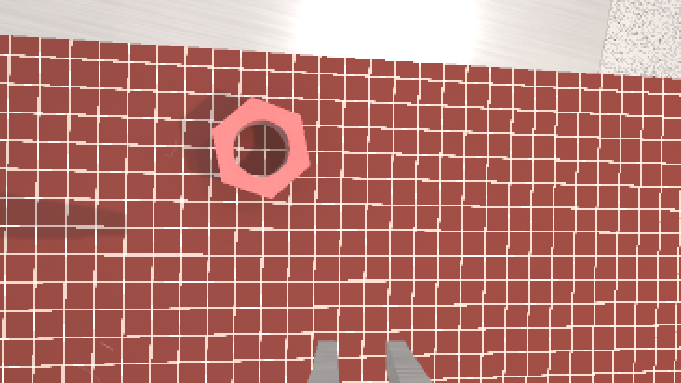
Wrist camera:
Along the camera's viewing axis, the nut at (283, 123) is 231 mm out.
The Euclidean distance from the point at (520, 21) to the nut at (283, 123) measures 135 mm.
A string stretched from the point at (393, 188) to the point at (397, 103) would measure 42 mm.
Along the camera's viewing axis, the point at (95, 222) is 236 mm out.
